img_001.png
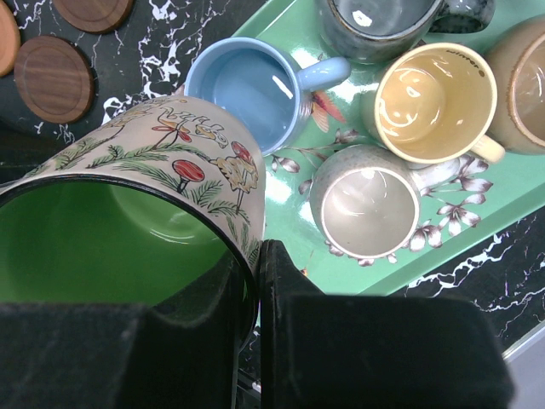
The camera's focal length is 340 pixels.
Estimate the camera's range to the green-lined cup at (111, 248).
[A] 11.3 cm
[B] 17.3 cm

[B]

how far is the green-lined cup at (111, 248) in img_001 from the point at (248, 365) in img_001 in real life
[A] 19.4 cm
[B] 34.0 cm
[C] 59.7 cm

[B]

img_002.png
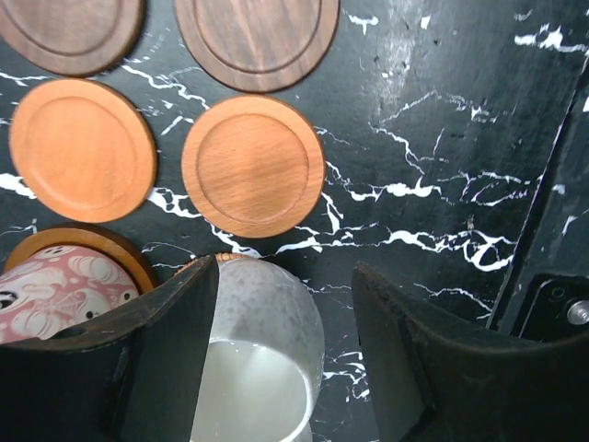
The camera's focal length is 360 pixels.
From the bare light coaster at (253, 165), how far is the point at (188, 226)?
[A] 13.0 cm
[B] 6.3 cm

[B]

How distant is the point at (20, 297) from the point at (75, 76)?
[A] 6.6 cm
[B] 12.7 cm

[B]

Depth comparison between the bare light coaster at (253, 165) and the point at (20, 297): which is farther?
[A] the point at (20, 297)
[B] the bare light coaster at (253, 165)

[B]

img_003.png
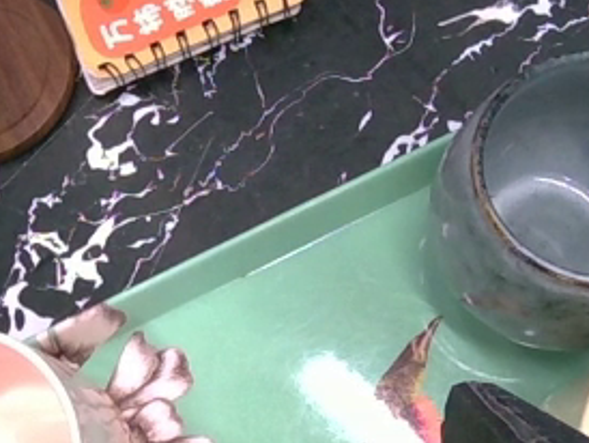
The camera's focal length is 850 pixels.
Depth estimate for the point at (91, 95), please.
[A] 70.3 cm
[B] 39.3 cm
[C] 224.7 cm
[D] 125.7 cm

[B]

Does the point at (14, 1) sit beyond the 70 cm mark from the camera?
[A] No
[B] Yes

[A]

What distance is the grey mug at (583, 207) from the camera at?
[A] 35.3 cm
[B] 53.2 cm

[A]

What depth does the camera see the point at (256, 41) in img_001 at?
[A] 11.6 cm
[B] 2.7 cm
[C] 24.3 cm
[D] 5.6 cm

[C]

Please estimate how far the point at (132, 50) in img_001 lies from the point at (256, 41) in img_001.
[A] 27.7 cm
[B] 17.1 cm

[B]

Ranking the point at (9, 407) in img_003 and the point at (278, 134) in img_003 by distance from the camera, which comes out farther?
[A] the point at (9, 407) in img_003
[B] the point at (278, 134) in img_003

[B]

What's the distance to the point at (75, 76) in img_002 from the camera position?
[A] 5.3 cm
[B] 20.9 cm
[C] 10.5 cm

[B]

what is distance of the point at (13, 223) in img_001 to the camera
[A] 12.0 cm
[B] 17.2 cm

[A]

